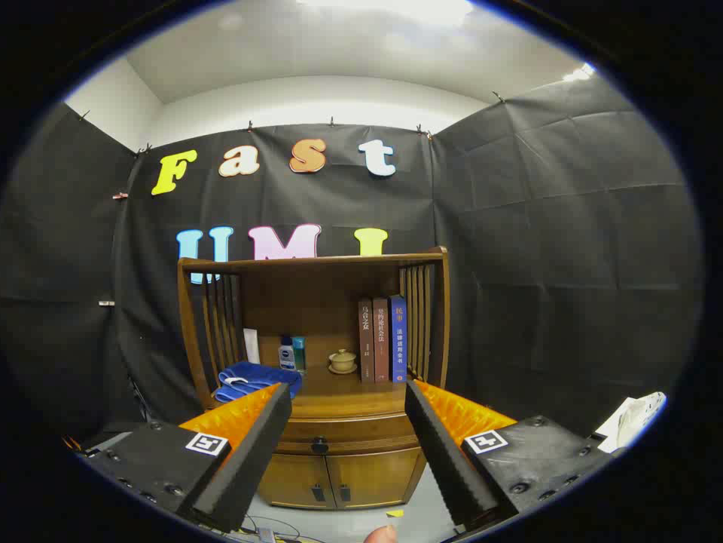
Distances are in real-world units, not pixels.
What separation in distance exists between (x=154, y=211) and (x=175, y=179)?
9.90 inches

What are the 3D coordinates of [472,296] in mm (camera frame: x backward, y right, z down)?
(-1068, 520, 126)

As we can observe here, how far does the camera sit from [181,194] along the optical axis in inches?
40.76

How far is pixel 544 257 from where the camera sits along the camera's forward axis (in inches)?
29.20

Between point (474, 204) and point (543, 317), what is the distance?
69.5 centimetres

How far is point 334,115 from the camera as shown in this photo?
4.598 feet

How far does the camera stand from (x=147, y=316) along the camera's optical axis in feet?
2.995

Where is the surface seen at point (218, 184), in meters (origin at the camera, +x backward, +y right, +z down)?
(-1.102, -0.770, -0.555)

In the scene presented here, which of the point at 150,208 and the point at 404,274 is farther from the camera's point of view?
the point at 150,208

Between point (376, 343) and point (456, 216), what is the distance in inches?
36.13

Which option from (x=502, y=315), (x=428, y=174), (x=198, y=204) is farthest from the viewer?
(x=428, y=174)

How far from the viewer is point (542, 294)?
2.411ft

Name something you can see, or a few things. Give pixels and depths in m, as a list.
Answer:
- wooden cabinet (322, 422): 0.411 m
- countertop (333, 388): 0.581 m
- folded blue cloth (254, 379): 0.500 m

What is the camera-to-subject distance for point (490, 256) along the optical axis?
0.992m

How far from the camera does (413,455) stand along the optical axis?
403 mm

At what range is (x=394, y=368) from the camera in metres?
0.610

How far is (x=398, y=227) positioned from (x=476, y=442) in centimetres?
127.2

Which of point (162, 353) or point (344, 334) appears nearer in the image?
point (344, 334)
